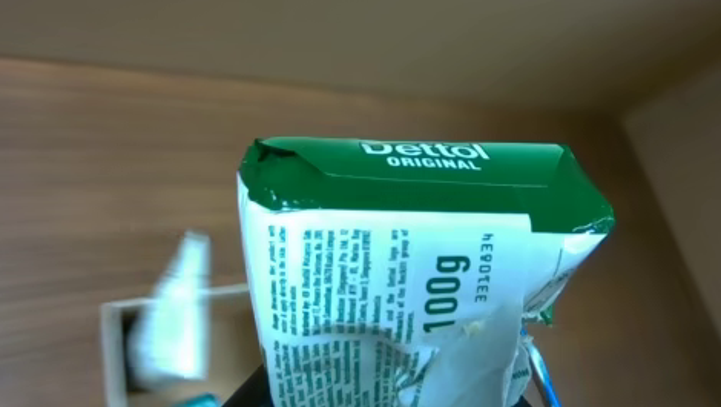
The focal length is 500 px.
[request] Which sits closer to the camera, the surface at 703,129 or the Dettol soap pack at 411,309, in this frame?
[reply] The Dettol soap pack at 411,309 is nearer.
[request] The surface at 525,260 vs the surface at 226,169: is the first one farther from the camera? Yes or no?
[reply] no
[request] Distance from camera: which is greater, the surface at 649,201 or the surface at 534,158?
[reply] Farther: the surface at 649,201
